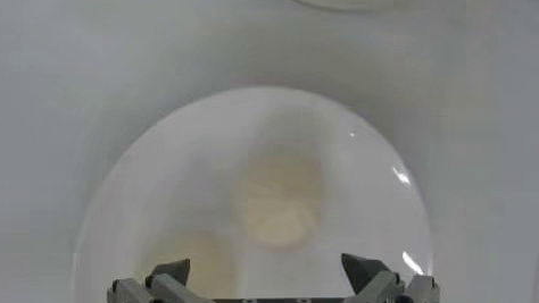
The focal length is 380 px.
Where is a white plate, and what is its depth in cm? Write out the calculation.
Location: (163, 213)
Opposite edges: (75, 268), (398, 157)
Size in pixels = √((398 − 75)² + (268 − 157)²) = 342 px
Real size ≈ 28.5 cm
Distance from the camera = focal length × real size ÷ size in pixels = 380 × 28.5 ÷ 342 = 31.7 cm
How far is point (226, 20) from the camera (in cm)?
32.6
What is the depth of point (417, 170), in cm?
37.6
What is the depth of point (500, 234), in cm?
40.5
